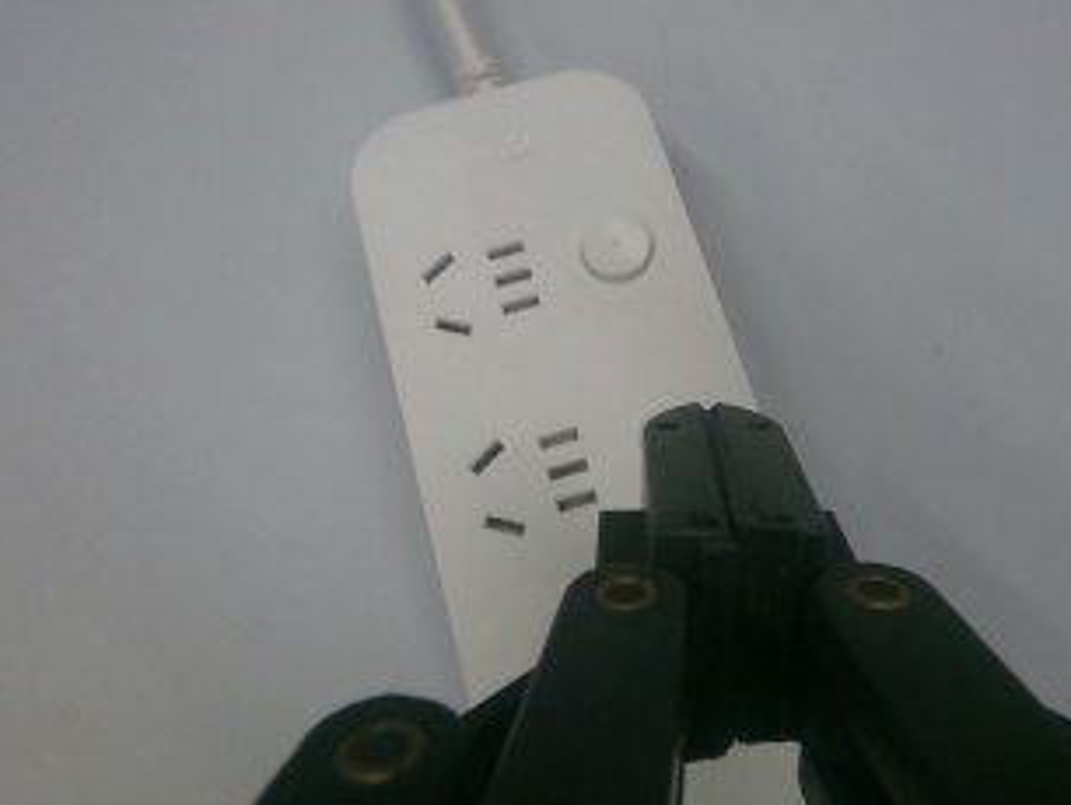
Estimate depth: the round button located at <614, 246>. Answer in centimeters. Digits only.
15.4
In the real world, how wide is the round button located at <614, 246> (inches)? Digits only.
0.6
